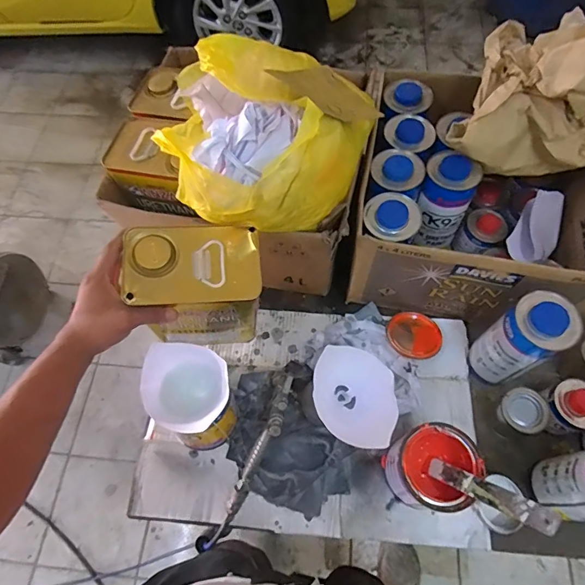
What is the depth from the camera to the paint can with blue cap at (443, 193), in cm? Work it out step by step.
Edge pixels: (460, 153), (420, 245)
Actual size parallel to the image plane ≈ 16.6 cm
Size in the image = √((460 − 420)² + (245 − 153)²) = 100 px
Focal length ≈ 420 px
Distance from the camera = focal length × actual size ÷ size in the image = 420 × 16.6 ÷ 100 = 69.7 cm
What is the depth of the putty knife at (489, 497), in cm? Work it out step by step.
Edge pixels: (429, 464), (559, 527)
Actual size parallel to the image plane ≈ 17.2 cm
Size in the image = √((559 − 429)² + (527 − 464)²) = 144 px
Distance from the camera = focal length × actual size ÷ size in the image = 420 × 17.2 ÷ 144 = 50.2 cm
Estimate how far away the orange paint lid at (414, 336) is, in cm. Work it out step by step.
Edge pixels: (386, 335), (442, 335)
Actual size parallel to the image plane ≈ 9.6 cm
Size in the image = 442 − 386 = 56 px
Distance from the camera = focal length × actual size ÷ size in the image = 420 × 9.6 ÷ 56 = 72.0 cm
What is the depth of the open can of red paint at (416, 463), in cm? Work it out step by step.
Edge pixels: (381, 467), (485, 467)
Actual size parallel to the image plane ≈ 14.5 cm
Size in the image = 485 − 381 = 104 px
Distance from the camera = focal length × actual size ÷ size in the image = 420 × 14.5 ÷ 104 = 58.6 cm
